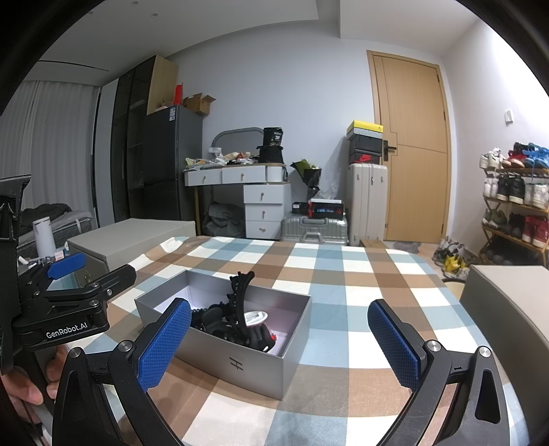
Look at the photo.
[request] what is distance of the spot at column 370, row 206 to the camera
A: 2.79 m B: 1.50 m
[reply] B: 1.50 m
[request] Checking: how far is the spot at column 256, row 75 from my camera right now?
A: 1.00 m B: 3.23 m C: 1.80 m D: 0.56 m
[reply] C: 1.80 m
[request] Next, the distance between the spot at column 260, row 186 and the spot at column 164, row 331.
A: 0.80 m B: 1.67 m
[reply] B: 1.67 m
